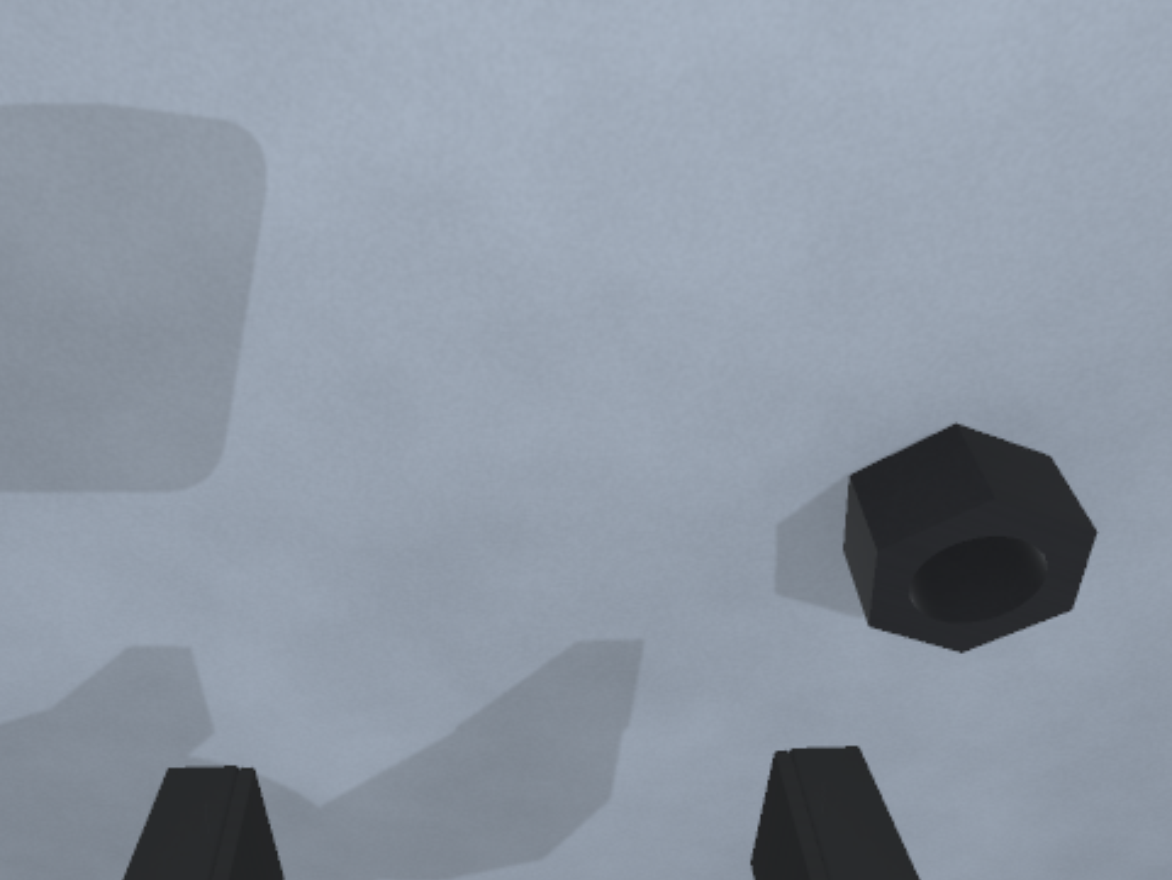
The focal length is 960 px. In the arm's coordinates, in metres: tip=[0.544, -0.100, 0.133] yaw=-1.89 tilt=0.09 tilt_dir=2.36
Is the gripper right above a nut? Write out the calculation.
Nut: pixel (956, 505)
Going straight down, the gripper lands at: (521, 582)
Gap right in the image ≈ 0.052 m
Gap up in the image ≈ 0.029 m
Image right, in the arm's axes = (cos(yaw), sin(yaw)) = (cos(-1.89), sin(-1.89)) = (-0.314, -0.949)
Image up, in the arm's axes = (-sin(yaw), cos(yaw)) = (0.949, -0.314)
Move = gap right · image right + gap up · image up = 0.052 · (-0.314, -0.949) + 0.029 · (0.949, -0.314) = (0.011, -0.058) m
Target = tip + move = (0.544, -0.100) + (0.011, -0.058) = (0.555, -0.158) m
Length of the move = √(0.011² + (-0.058)²) = 0.059 m
Lined up (within 0.02 m)? 0.059 ≥ 0.02, so no
